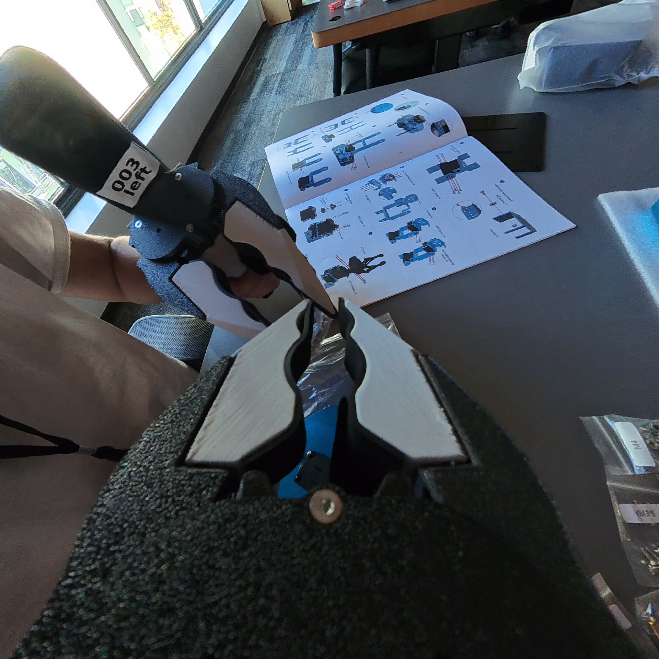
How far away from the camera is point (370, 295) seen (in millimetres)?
306

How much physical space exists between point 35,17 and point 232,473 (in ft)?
8.769

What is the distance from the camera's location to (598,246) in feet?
0.904

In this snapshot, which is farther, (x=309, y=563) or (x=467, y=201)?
(x=467, y=201)

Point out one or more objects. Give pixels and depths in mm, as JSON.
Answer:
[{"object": "open instruction booklet", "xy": [410, 199], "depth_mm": 364}]

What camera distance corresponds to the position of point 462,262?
0.989 feet

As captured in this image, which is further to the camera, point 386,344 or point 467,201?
point 467,201

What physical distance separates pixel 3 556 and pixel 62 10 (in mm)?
2759

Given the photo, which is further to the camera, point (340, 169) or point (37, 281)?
point (340, 169)

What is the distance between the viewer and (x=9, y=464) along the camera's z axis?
21.9 cm

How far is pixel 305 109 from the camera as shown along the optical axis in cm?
55.7

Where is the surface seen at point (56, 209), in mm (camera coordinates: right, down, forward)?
(-329, -145, 333)

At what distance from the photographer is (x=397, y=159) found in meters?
0.404

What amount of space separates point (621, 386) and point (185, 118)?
9.264ft

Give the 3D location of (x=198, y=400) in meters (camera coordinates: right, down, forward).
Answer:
(-0.037, 0.020, 0.078)

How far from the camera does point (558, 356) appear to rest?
235 mm

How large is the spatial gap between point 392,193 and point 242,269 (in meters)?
0.257

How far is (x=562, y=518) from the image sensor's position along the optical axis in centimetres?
18.5
